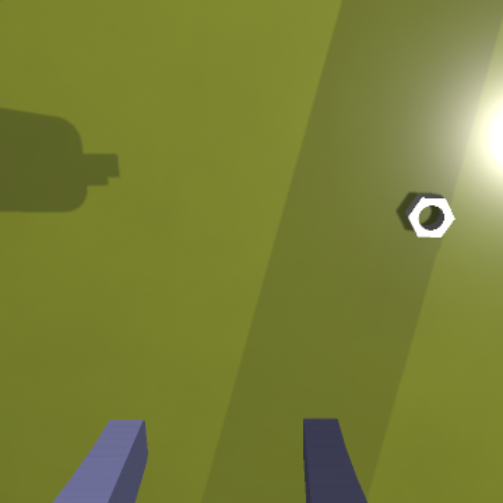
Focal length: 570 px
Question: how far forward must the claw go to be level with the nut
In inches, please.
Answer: 7

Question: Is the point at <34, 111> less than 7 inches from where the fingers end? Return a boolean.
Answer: false

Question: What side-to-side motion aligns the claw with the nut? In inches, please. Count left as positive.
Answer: -3

